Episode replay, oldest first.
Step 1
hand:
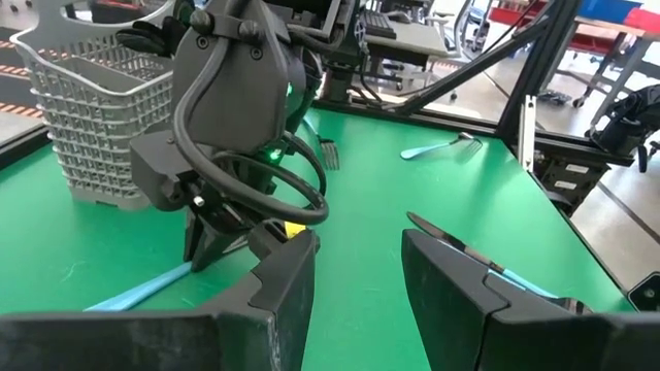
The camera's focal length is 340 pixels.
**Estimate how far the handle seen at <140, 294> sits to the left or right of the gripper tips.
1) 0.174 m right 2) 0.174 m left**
2

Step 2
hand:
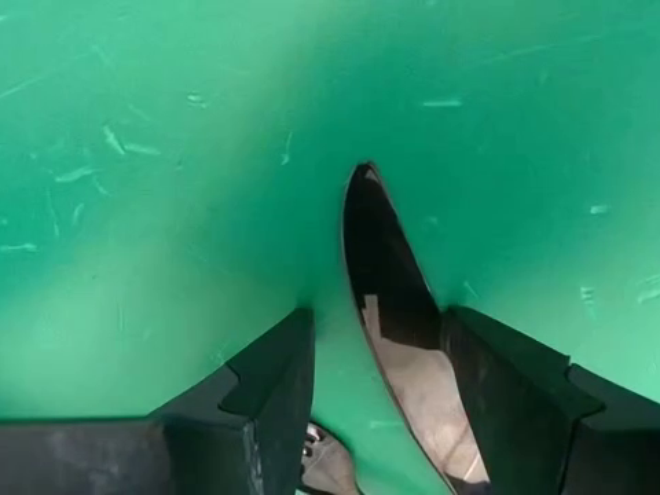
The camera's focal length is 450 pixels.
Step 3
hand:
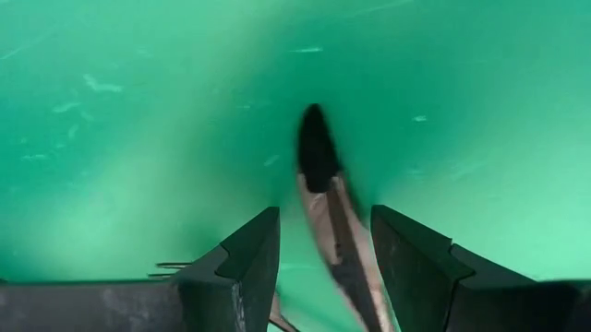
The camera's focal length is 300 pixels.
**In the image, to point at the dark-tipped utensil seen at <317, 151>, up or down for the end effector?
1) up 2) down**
1

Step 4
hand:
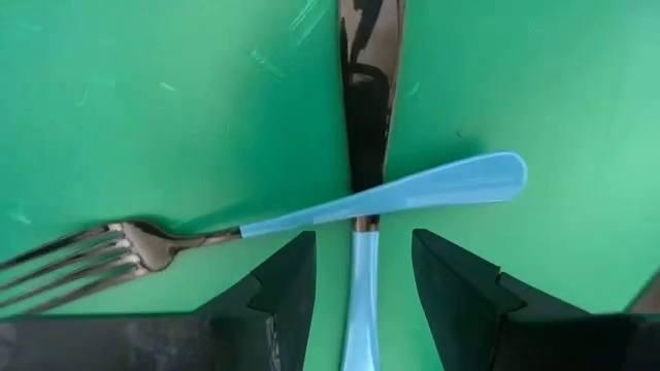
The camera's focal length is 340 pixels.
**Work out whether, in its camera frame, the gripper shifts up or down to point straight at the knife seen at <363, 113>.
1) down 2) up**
2

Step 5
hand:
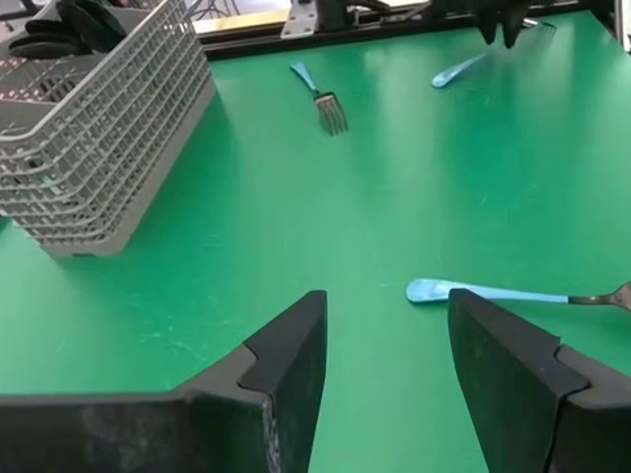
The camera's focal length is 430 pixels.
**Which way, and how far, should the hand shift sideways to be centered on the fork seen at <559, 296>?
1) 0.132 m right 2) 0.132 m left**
1

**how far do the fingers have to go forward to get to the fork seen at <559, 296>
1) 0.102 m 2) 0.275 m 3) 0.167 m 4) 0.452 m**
3

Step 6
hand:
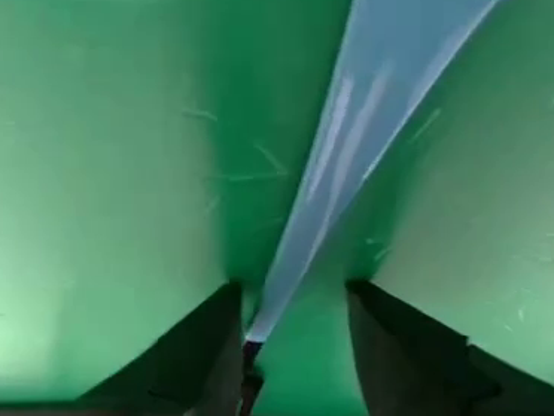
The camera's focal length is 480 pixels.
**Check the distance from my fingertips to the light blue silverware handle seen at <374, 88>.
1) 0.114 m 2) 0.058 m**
2

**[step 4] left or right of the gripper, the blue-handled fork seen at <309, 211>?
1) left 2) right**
1

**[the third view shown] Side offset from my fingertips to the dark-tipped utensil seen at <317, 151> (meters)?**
0.003 m left

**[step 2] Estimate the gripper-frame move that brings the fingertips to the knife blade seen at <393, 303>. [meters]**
0.002 m right; 0.009 m up; 0.005 m back

